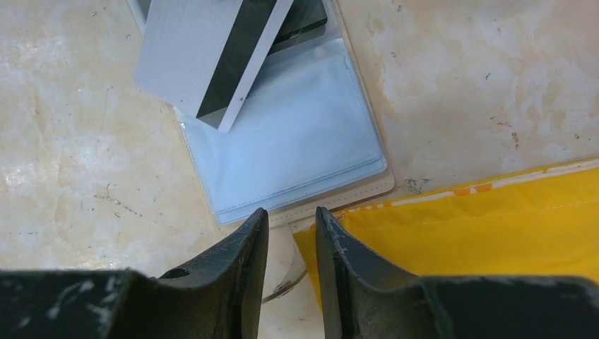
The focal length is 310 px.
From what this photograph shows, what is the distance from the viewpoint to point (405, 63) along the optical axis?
0.506ft

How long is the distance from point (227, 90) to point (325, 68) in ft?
0.160

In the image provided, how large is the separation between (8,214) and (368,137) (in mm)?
226

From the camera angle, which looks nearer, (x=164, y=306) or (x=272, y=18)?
(x=164, y=306)

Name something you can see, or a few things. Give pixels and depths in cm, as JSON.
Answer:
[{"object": "light blue credit card", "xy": [180, 56], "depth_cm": 14.2}]

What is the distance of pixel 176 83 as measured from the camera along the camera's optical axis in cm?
14.8

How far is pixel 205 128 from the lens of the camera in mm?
160

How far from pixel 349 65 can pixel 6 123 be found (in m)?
0.205

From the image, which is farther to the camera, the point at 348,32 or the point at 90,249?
the point at 90,249

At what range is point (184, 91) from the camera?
0.149 meters

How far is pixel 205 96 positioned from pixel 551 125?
17.3cm

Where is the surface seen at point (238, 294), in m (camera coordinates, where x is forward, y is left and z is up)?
(0.073, 0.015, -0.030)

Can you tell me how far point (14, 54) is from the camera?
175mm

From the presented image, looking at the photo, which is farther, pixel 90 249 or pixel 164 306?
pixel 90 249

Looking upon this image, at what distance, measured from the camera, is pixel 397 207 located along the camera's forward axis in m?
0.158

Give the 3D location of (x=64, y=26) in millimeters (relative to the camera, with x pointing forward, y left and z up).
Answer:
(170, 132, 82)

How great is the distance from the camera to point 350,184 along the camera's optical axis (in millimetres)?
166

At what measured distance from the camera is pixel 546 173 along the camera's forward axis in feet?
0.497
